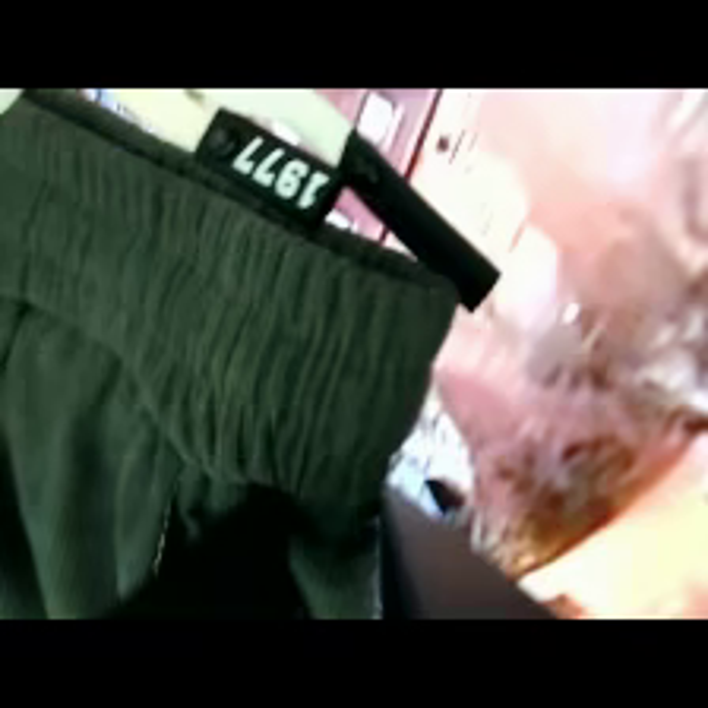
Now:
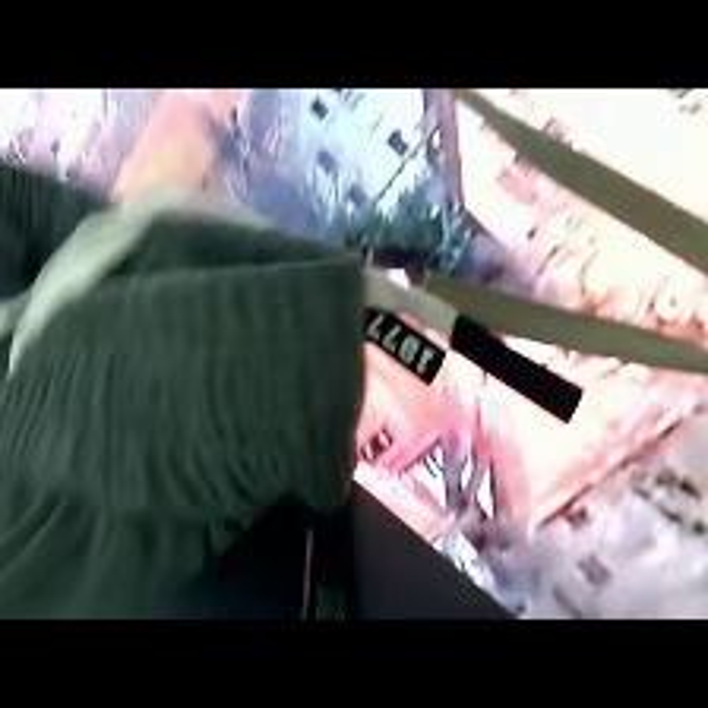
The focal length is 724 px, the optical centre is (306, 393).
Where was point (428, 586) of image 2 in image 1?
on the gripper
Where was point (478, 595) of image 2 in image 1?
on the gripper
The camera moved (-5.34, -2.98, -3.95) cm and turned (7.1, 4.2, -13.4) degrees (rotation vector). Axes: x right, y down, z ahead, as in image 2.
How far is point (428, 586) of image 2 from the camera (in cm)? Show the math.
Match in image 1: it moves with the camera, so can't triangulate
Depth by eye ≈ 13.2 cm
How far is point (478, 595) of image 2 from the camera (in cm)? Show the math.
Match in image 1: it moves with the camera, so can't triangulate
Depth by eye ≈ 12.9 cm
